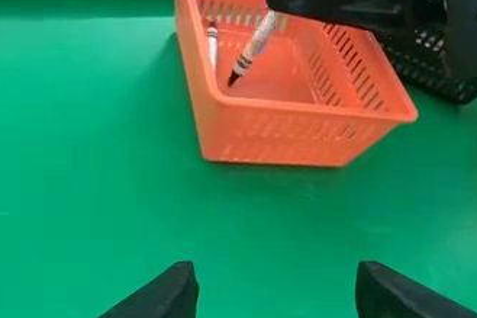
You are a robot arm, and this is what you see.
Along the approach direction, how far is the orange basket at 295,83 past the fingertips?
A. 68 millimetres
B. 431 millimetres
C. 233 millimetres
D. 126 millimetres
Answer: C
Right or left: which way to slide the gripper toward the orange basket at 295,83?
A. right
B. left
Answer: A
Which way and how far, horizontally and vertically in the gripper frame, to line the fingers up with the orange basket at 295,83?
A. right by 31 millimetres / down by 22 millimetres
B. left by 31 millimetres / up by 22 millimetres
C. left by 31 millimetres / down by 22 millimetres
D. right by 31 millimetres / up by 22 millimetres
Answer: D
